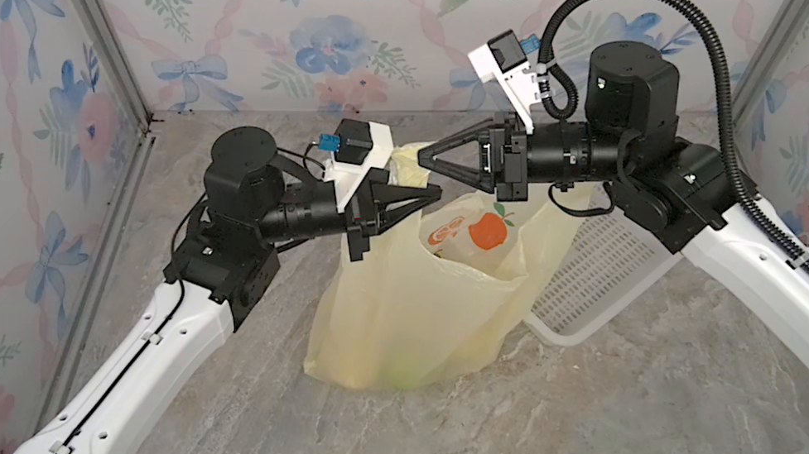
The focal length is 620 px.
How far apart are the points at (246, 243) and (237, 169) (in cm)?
8.6
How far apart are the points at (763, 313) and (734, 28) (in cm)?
81.0
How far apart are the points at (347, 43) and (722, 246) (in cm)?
81.9
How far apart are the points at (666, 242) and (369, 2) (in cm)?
72.3
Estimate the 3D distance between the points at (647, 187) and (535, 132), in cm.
10.9
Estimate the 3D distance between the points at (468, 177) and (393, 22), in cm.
59.9
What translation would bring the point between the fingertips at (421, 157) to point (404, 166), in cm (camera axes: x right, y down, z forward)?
-1.6, 0.9, -0.2
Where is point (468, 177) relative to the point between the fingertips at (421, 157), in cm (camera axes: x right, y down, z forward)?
4.4, 1.9, -1.8
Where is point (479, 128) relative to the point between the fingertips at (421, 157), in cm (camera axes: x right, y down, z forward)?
5.3, -2.5, -3.5
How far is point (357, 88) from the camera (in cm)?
123.0
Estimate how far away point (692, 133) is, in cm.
122.3
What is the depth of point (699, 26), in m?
0.445
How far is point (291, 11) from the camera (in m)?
1.092
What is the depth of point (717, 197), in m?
0.490
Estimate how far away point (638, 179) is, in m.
0.514
